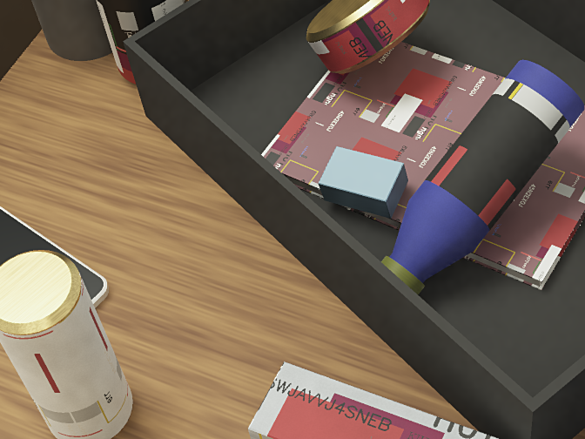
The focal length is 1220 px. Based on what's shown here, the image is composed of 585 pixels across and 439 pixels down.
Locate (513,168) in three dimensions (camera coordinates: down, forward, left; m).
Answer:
(-0.030, 0.730, -0.131)

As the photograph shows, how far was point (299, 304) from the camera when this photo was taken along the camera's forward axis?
770mm

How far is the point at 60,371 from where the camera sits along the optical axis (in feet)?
2.141

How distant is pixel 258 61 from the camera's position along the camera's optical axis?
90.1cm

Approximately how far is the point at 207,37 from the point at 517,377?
1.082 feet

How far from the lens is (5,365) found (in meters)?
0.767

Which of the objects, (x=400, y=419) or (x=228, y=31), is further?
(x=228, y=31)

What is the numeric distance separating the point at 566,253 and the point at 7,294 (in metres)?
0.347

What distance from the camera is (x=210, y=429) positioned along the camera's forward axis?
723 mm

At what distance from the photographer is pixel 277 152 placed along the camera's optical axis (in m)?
0.832

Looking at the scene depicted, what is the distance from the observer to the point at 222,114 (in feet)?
2.863

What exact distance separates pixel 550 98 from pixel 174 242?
260mm

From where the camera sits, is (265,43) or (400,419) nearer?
(400,419)

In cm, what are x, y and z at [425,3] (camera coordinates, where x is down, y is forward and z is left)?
(-14.6, 82.5, -8.9)

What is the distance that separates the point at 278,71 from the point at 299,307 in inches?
8.06

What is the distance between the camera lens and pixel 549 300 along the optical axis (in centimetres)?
74.7

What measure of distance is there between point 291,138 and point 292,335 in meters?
0.151

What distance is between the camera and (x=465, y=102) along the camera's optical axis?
84.0 centimetres

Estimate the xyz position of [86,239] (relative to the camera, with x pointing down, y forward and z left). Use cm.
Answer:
(1.3, 82.1, 13.9)

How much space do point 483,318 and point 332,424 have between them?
0.425 ft
